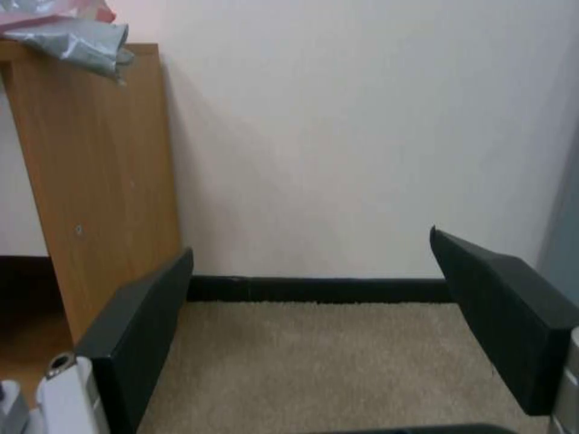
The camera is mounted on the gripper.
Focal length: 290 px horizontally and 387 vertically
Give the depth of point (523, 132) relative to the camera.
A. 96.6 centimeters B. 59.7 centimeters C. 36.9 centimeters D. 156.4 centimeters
B
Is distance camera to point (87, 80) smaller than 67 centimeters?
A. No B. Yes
B
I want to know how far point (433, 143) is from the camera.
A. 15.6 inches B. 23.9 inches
B
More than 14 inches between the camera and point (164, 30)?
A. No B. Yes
B
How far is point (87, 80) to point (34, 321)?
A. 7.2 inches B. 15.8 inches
B
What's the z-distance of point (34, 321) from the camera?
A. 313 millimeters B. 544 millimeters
B
